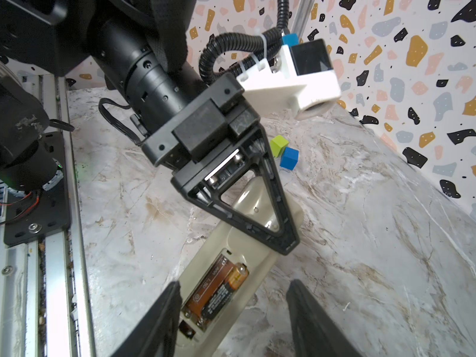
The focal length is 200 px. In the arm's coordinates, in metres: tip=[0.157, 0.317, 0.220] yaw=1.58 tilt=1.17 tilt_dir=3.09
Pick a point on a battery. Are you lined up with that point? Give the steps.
Battery: at (237, 277)
Where the gripper would land if lowered vertically: (221, 311)
Error right in the image ≈ 0.009 m
Error up in the image ≈ 0.017 m
Image right, in the arm's axes = (cos(yaw), sin(yaw)) = (cos(1.58), sin(1.58)) = (-0.009, 1.000)
Image up, in the arm's axes = (-sin(yaw), cos(yaw)) = (-1.000, -0.009)
Move = error right · image right + error up · image up = 0.009 · (-0.009, 1.000) + 0.017 · (-1.000, -0.009) = (-0.017, 0.009) m
Goal = tip + move = (0.157, 0.317) + (-0.017, 0.009) = (0.140, 0.326) m
Length of the move = √((-0.017)² + 0.009²) = 0.019 m
Lined up (within 0.02 m)? 0.019 < 0.02, so yes
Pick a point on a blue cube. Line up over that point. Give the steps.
Blue cube: at (288, 161)
Where the gripper would land if lowered vertically: (221, 311)
Error right in the image ≈ 0.146 m
Error up in the image ≈ 0.272 m
Image right, in the arm's axes = (cos(yaw), sin(yaw)) = (cos(1.58), sin(1.58)) = (-0.009, 1.000)
Image up, in the arm's axes = (-sin(yaw), cos(yaw)) = (-1.000, -0.009)
Move = error right · image right + error up · image up = 0.146 · (-0.009, 1.000) + 0.272 · (-1.000, -0.009) = (-0.273, 0.144) m
Goal = tip + move = (0.157, 0.317) + (-0.273, 0.144) = (-0.116, 0.461) m
Length of the move = √((-0.273)² + 0.144²) = 0.309 m
Lined up already (within 0.02 m)? 0.309 ≥ 0.02, so no
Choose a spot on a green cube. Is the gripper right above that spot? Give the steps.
Green cube: at (278, 143)
Where the gripper would land if lowered vertically: (221, 311)
Error right in the image ≈ 0.126 m
Error up in the image ≈ 0.311 m
Image right, in the arm's axes = (cos(yaw), sin(yaw)) = (cos(1.58), sin(1.58)) = (-0.009, 1.000)
Image up, in the arm's axes = (-sin(yaw), cos(yaw)) = (-1.000, -0.009)
Move = error right · image right + error up · image up = 0.126 · (-0.009, 1.000) + 0.311 · (-1.000, -0.009) = (-0.312, 0.123) m
Goal = tip + move = (0.157, 0.317) + (-0.312, 0.123) = (-0.155, 0.440) m
Length of the move = √((-0.312)² + 0.123²) = 0.335 m
Lined up (within 0.02 m)? 0.335 ≥ 0.02, so no
